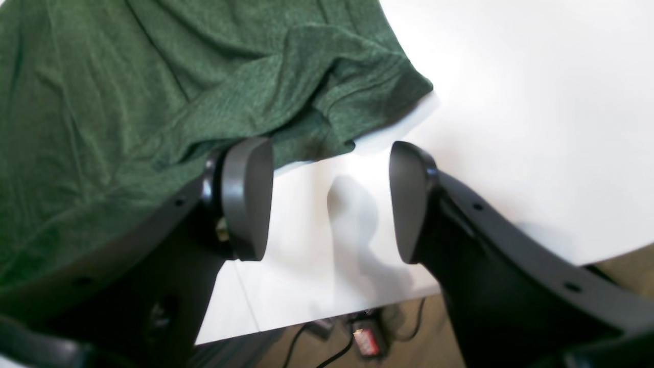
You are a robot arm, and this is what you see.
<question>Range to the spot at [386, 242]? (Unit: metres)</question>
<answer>0.167</answer>
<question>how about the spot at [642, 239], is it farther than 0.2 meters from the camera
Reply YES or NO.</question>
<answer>NO.</answer>
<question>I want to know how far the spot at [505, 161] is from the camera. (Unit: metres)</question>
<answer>0.143</answer>
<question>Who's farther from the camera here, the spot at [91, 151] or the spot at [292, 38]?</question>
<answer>spot at [91, 151]</answer>
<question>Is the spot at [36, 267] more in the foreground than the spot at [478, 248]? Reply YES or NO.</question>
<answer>NO.</answer>
